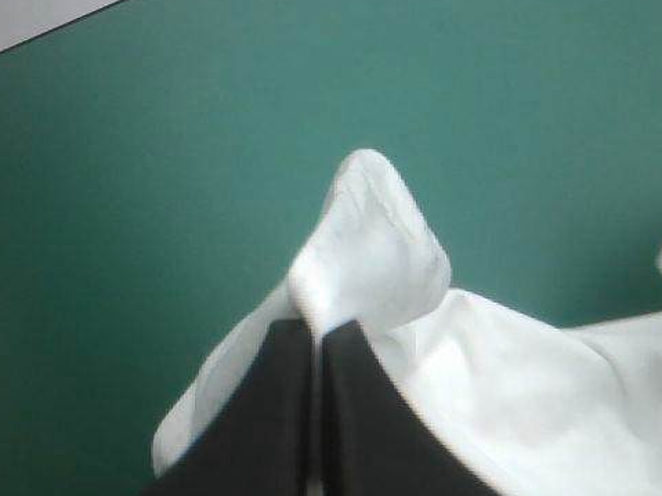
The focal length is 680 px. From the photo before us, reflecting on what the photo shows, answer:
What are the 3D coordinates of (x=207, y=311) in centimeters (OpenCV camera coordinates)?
(-6.1, 3.1, 34.1)

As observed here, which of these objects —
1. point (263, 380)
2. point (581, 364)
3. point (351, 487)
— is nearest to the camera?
point (351, 487)

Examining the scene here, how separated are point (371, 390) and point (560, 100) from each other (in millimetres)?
328

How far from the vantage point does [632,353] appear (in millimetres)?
322

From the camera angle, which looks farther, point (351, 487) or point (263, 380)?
point (263, 380)

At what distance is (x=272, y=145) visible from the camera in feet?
1.207

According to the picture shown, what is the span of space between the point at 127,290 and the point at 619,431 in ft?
0.775

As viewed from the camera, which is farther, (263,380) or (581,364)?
(581,364)

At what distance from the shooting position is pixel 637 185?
366mm

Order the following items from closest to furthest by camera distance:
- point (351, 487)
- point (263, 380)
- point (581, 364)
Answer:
point (351, 487), point (263, 380), point (581, 364)

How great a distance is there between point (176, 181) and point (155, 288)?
58 millimetres

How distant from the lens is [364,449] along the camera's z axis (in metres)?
0.079

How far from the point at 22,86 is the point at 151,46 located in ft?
0.244

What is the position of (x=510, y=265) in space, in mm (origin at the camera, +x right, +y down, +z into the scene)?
(91, 9, 351)

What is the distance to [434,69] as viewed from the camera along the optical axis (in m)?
0.384

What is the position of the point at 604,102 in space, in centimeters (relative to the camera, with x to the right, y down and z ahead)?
(15.1, -8.1, 37.9)

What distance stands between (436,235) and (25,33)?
261mm

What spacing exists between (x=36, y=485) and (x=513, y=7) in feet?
1.161

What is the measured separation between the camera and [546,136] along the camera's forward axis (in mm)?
373

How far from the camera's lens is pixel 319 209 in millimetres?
358

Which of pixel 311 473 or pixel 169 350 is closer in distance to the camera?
pixel 311 473

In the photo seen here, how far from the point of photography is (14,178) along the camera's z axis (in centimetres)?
35.9

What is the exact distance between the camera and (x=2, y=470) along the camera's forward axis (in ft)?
1.042
